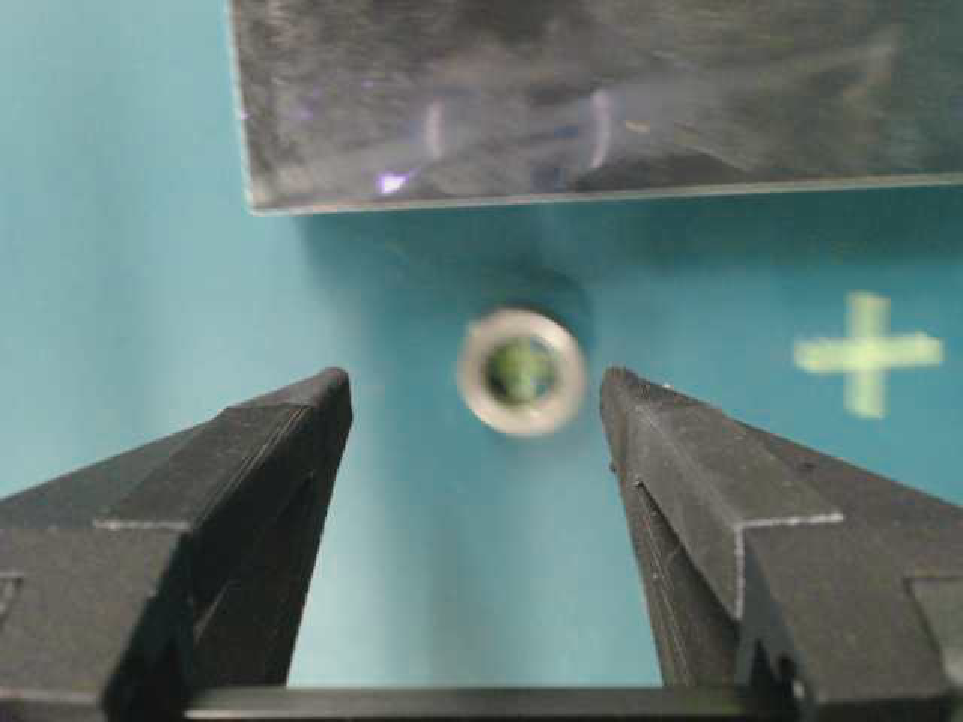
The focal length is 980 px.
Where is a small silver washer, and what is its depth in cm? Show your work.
Position in the image: (521, 370)
Endpoints: (459, 372), (586, 372)
Size in pixels = 586 - 459 = 127 px
True size ≈ 2.5 cm
Depth = focal length × true size / size in pixels = 980 × 2.5 / 127 = 19.3 cm
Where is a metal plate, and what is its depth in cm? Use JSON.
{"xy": [602, 107], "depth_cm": 16.8}
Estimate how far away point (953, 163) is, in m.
0.17
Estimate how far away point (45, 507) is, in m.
0.09
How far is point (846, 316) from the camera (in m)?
0.20
